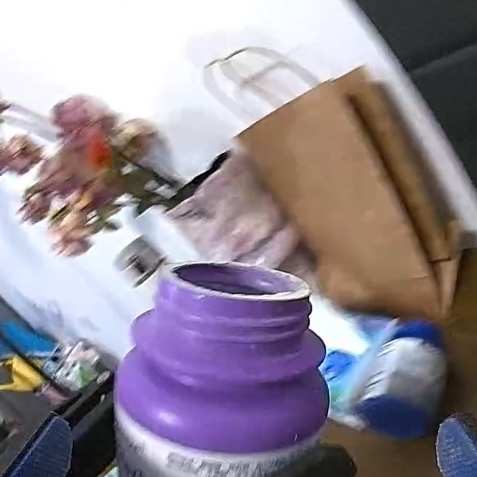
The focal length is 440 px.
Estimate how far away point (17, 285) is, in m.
1.91
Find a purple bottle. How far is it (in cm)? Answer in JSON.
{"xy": [219, 394], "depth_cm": 10.2}
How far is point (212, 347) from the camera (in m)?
0.10
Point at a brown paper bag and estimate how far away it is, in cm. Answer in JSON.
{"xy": [335, 154], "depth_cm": 41.1}
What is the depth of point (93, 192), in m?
0.47
